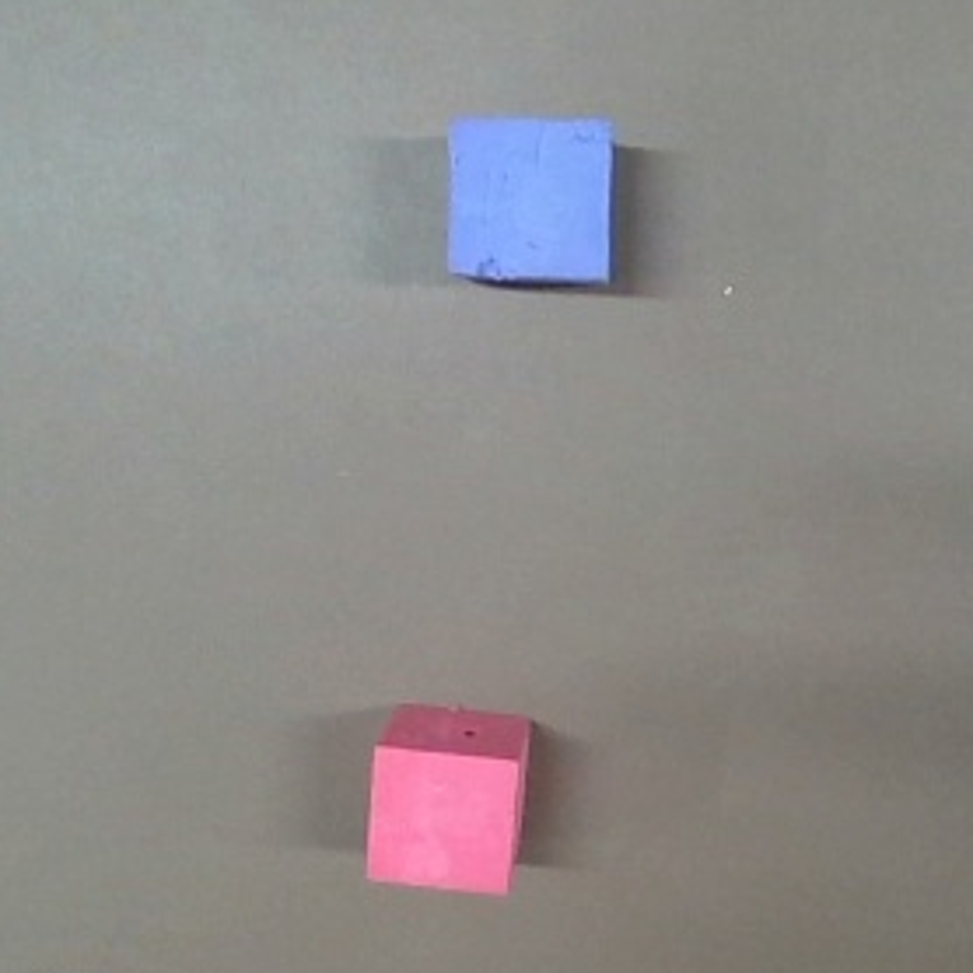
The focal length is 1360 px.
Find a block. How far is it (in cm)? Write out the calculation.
Pixel: (442, 768)
Edges: (437, 885), (456, 708)
Size in pixels = sqrt((456 - 437)^2 + (885 - 708)^2) = 178 px
True size ≈ 7.7 cm
Depth = focal length * true size / size in pixels = 1360 * 7.7 / 178 = 58.8 cm
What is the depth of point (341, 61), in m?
0.558
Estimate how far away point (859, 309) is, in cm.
57.3
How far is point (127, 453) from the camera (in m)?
0.590
